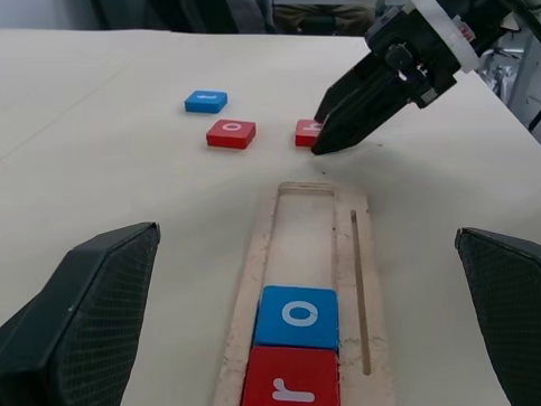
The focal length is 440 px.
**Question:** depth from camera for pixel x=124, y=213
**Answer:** 256 millimetres

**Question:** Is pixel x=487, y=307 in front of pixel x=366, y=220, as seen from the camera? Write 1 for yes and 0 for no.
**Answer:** 1

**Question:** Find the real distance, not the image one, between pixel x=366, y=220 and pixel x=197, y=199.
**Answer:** 100 millimetres

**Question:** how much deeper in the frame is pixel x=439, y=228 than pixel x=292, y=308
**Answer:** 61 millimetres

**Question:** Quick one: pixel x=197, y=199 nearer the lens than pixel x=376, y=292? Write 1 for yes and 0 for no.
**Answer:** 0

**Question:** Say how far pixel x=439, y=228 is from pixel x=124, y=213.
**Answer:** 177 millimetres

